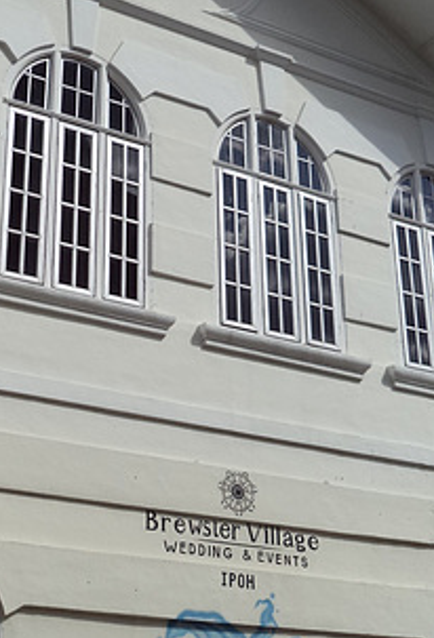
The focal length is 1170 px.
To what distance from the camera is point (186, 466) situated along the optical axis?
10.1m

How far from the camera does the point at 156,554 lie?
31.7ft

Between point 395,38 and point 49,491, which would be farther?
point 395,38

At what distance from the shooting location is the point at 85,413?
386 inches

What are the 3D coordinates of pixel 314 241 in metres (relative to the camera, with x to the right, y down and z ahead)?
(1.01, -0.80, 12.07)

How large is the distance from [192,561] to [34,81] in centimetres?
466

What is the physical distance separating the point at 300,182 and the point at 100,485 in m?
4.29

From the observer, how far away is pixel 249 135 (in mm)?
12113

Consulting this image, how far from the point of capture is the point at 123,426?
9952 millimetres

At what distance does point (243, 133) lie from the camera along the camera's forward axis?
1211cm

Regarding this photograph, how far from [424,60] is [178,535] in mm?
6995

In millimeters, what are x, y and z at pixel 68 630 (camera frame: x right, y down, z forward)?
(-1153, 2421, 8971)

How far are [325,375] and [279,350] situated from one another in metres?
0.61

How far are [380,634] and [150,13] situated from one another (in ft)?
21.2

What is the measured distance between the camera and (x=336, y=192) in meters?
12.4

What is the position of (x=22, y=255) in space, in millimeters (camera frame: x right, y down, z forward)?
(-1691, -547, 10097)

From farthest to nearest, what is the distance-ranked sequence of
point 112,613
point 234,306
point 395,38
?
point 395,38, point 234,306, point 112,613

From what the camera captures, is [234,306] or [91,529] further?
[234,306]

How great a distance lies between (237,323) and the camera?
11.1m

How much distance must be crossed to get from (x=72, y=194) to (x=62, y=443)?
7.87 ft

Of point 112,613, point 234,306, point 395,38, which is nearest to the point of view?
point 112,613

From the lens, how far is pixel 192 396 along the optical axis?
10468 mm

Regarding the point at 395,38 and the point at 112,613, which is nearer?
the point at 112,613
